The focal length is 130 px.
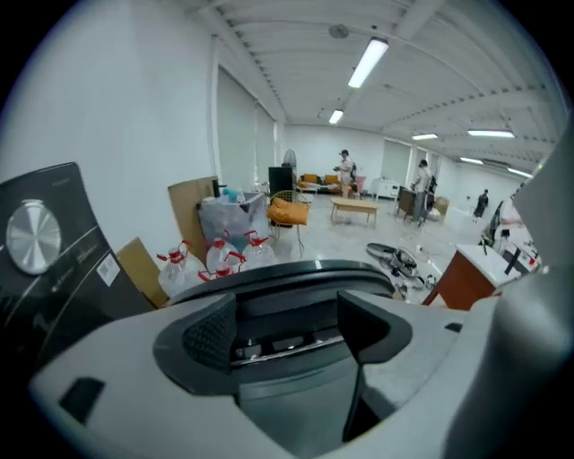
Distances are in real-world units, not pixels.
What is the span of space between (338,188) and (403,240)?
3407 mm

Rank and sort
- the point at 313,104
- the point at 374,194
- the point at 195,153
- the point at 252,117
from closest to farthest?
the point at 195,153, the point at 252,117, the point at 313,104, the point at 374,194

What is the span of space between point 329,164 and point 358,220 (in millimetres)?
3093

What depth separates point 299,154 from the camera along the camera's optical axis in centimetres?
497.9

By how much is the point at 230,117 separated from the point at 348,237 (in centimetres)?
274.3

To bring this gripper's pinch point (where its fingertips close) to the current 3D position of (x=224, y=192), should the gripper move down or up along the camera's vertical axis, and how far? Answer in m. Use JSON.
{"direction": "up", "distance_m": 0.429}

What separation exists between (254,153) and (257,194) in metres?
1.972

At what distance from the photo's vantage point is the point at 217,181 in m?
1.220

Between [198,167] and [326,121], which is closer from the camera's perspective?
[198,167]

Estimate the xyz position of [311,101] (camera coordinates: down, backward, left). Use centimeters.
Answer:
(-346.7, -292.3, -65.4)

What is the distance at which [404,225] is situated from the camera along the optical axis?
9.046ft

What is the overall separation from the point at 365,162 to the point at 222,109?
16.977 ft

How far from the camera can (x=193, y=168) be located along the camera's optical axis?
1013 millimetres

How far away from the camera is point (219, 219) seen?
1.077 metres

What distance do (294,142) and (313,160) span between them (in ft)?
3.446

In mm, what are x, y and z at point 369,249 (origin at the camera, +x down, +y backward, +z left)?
(329, -1769, -1182)

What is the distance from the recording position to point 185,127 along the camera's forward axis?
2.666 feet

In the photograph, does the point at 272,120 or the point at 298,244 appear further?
the point at 272,120

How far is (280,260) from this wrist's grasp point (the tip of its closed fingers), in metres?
1.571

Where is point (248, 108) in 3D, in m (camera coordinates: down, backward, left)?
(-2.394, -2.148, 0.784)

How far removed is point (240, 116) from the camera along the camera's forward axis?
76.21 inches

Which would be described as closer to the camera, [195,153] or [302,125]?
[195,153]

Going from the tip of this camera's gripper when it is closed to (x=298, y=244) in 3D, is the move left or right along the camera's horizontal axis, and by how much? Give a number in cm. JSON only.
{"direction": "right", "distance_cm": 14.3}

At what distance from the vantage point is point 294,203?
1769mm

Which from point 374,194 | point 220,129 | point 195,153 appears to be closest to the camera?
point 195,153

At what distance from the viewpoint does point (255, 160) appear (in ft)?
9.540

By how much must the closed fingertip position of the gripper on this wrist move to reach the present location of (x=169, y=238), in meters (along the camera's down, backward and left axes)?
(0.032, -0.739, 0.916)
